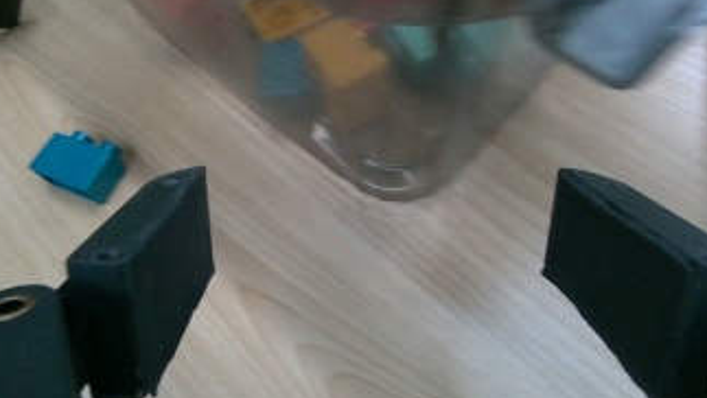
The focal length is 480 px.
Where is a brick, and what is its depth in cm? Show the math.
Location: (77, 165)
Edge pixels: (45, 146), (119, 179)
Size in the image = √((119 - 45)² + (179 - 146)²) = 81 px
True size ≈ 3.4 cm
Depth = focal length · true size / size in the image = 480 · 3.4 / 81 = 20.1 cm
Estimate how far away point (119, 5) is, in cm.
26.3
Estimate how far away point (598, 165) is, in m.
0.191
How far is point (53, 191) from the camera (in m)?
0.208
